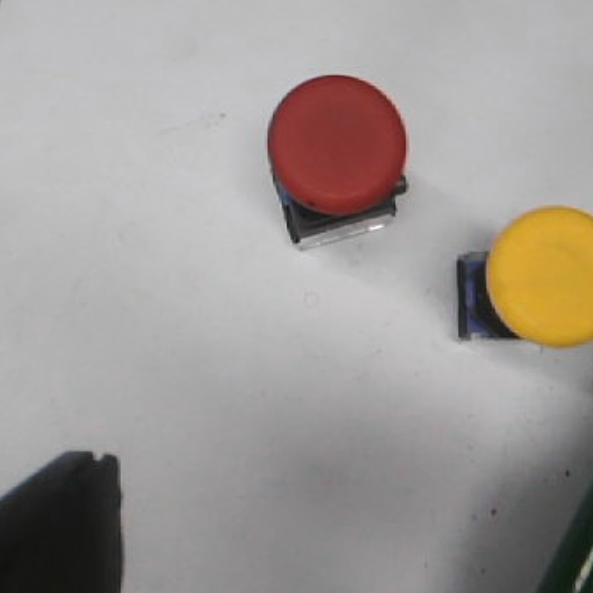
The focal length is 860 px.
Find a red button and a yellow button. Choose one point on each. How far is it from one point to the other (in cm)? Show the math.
Red button: pixel (336, 130), depth ≈ 23.6 cm
Yellow button: pixel (555, 265), depth ≈ 23.5 cm
Difference across the image ≈ 7.1 cm
Depth difference = 23.6 - 23.5 = 0.1 cm
Distance = √(difference across the image² + depth difference²) = √(7.1² + 0.1²) = 7.1 cm
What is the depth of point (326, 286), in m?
0.31
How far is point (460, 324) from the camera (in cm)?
29.5
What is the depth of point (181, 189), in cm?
30.7
